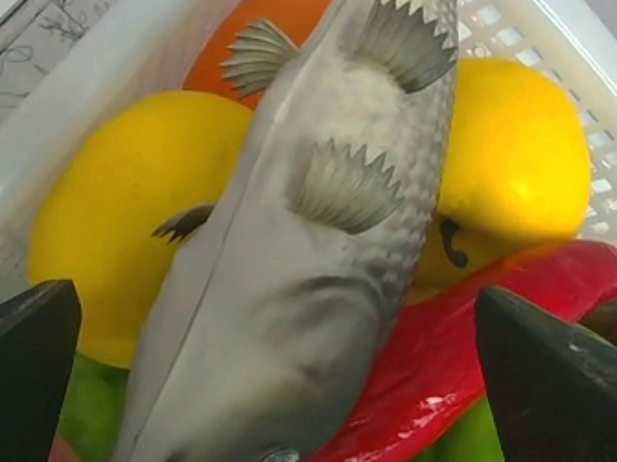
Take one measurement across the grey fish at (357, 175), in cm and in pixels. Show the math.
Real size ≈ 4.4 cm
Opposite edges: (250, 122), (432, 212)
Size in pixels = √((432 − 250)² + (212 − 122)²) = 203 px
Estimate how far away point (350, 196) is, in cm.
13.6
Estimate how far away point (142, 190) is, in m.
0.168
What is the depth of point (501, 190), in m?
0.211
